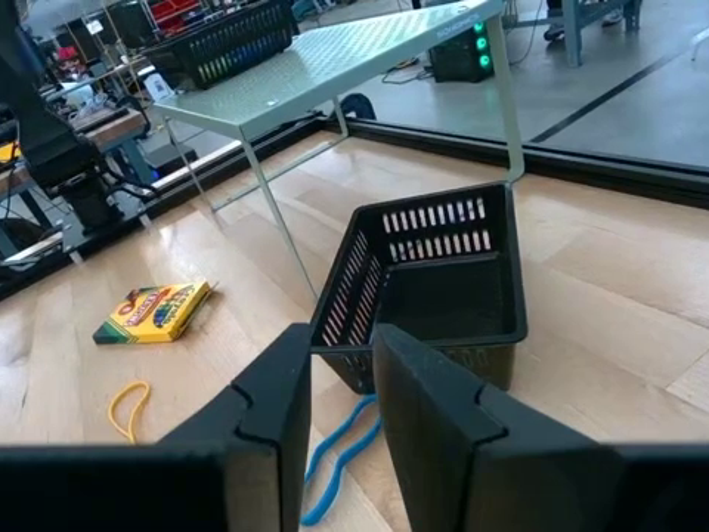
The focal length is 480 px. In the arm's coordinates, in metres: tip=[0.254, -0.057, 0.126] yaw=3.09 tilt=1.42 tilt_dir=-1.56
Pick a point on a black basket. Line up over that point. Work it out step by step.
Black basket: at (430, 281)
Going straight down, the gripper lands: below the image
Gap right in the image ≈ 0.036 m
Gap up in the image ≈ 0.212 m
Image right, in the arm's axes = (cos(yaw), sin(yaw)) = (cos(3.09), sin(3.09)) = (-0.999, 0.052)
Image up, in the arm's axes = (-sin(yaw), cos(yaw)) = (-0.052, -0.999)
Move = gap right · image right + gap up · image up = 0.036 · (-0.999, 0.052) + 0.212 · (-0.052, -0.999) = (-0.047, -0.210) m
Target = tip + move = (0.254, -0.057) + (-0.047, -0.210) = (0.207, -0.267) m
Length of the move = √((-0.047)² + (-0.210)²) = 0.215 m
Lined up to begin with (within 0.02 m)? 0.215 ≥ 0.02, so no
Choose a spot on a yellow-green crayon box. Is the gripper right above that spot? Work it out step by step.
Yellow-green crayon box: at (154, 312)
Going straight down, the gripper lands: below the image
Gap right in the image ≈ -0.206 m
Gap up in the image ≈ 0.277 m
Image right, in the arm's axes = (cos(yaw), sin(yaw)) = (cos(3.09), sin(3.09)) = (-0.999, 0.052)
Image up, in the arm's axes = (-sin(yaw), cos(yaw)) = (-0.052, -0.999)
Move = gap right · image right + gap up · image up = -0.206 · (-0.999, 0.052) + 0.277 · (-0.052, -0.999) = (0.191, -0.287) m
Target = tip + move = (0.254, -0.057) + (0.191, -0.287) = (0.445, -0.344) m
Length of the move = √(0.191² + (-0.287)²) = 0.345 m
Lined up (within 0.02 m)? 0.345 ≥ 0.02, so no
